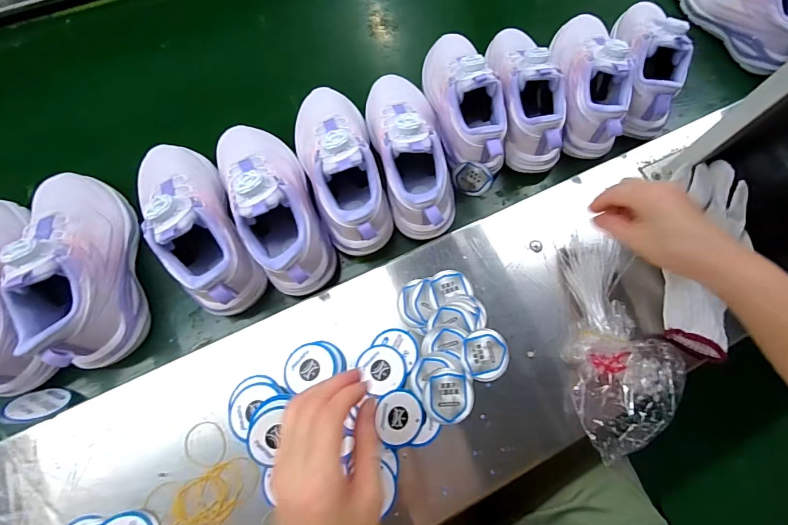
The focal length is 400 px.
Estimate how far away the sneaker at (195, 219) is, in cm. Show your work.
Edge pixels: (154, 146), (234, 315)
Real size across the view ~ 19.7 cm
Size in pixels = sqrt((234 - 154)**2 + (315 - 146)**2) = 187 px
Distance from the camera = focal length * real size / size in pixels = 400 * 19.7 / 187 = 42.1 cm
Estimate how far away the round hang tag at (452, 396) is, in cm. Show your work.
Edge pixels: (448, 368), (448, 424)
Real size across the view ~ 5.5 cm
Size in pixels = 424 - 368 = 56 px
Distance from the camera = focal length * real size / size in pixels = 400 * 5.5 / 56 = 39.3 cm
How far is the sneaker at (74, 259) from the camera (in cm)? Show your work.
Edge pixels: (74, 173), (75, 366)
Real size across the view ~ 19.5 cm
Size in pixels = sqrt((75 - 74)**2 + (366 - 173)**2) = 193 px
Distance from the camera = focal length * real size / size in pixels = 400 * 19.5 / 193 = 40.4 cm
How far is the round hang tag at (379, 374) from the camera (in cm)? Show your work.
Edge pixels: (372, 345), (393, 390)
Real size across the view ~ 4.9 cm
Size in pixels = sqrt((393 - 372)**2 + (390 - 345)**2) = 50 px
Distance from the camera = focal length * real size / size in pixels = 400 * 4.9 / 50 = 39.2 cm
